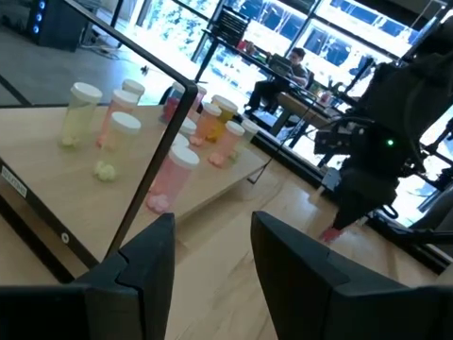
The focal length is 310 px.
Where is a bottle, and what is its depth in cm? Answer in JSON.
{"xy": [86, 94], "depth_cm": 28.1}
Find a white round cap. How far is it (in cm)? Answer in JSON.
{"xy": [185, 159], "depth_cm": 26.2}
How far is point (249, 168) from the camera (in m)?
0.483
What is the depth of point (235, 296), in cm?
30.7
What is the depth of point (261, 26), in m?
3.392
